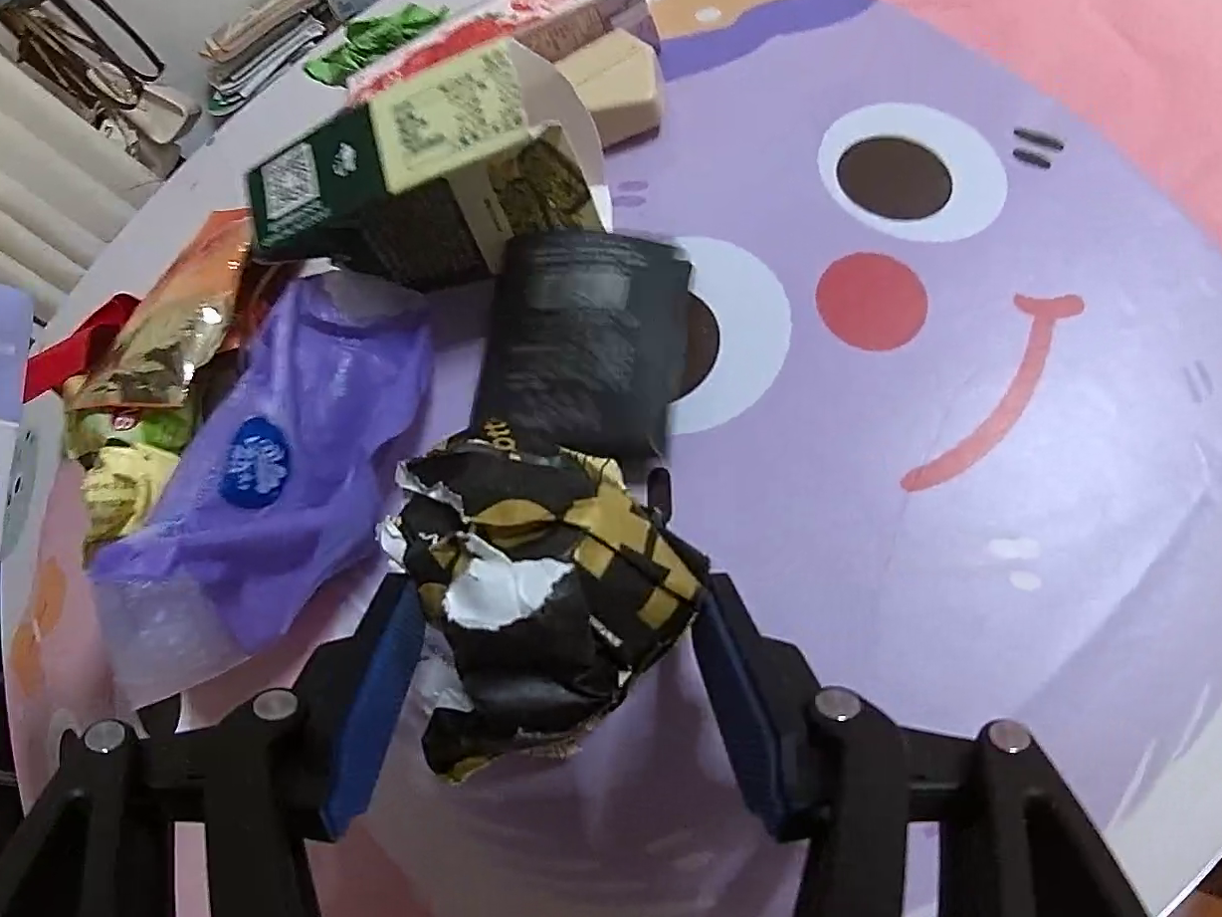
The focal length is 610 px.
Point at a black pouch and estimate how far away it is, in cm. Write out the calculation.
Location: (587, 343)
Edge pixels: (489, 327), (689, 363)
Span in the image = sqrt((689 - 489)**2 + (363 - 327)**2) = 203 px
Actual span ~ 6.1 cm
Distance = focal length * actual span / span in the image = 610 * 6.1 / 203 = 18.3 cm
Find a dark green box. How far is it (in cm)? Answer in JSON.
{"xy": [398, 195], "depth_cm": 15.2}
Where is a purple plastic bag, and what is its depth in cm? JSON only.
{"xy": [300, 455], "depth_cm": 16.0}
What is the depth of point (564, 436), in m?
0.167
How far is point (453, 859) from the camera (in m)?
0.142
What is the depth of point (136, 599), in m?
0.135
